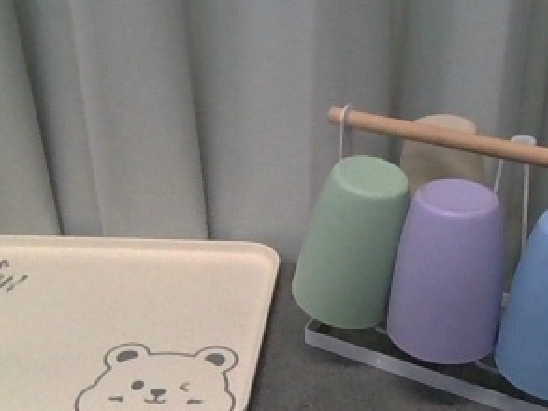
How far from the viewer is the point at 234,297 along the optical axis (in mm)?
665

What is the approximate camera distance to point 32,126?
0.708m

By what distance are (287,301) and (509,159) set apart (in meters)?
0.239

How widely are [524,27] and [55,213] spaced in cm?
47.2

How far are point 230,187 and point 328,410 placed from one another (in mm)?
267

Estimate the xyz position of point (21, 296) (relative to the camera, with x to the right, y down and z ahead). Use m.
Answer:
(-0.228, 0.083, 0.680)

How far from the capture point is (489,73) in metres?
0.631

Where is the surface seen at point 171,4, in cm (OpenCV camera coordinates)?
(-8.3, -16.2, 63.2)

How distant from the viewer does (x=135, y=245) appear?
0.747 metres

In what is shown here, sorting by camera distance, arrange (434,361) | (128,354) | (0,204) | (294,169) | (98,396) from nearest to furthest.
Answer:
(434,361)
(98,396)
(128,354)
(294,169)
(0,204)

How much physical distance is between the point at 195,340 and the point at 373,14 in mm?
306

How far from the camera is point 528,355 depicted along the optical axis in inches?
17.64

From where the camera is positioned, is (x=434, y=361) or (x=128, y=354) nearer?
(x=434, y=361)

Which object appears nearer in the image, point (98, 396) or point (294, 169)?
point (98, 396)

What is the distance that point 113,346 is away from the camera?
1.980ft

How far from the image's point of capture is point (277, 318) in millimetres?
638

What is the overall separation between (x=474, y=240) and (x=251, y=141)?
28.7 centimetres

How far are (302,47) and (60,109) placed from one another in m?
0.233

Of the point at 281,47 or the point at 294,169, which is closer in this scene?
the point at 281,47

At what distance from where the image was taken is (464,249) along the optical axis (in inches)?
17.94

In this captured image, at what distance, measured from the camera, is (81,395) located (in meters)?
0.551

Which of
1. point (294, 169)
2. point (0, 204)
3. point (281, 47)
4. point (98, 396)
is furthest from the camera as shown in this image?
point (0, 204)

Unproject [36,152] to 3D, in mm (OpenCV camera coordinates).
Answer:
(-222, -49, 720)
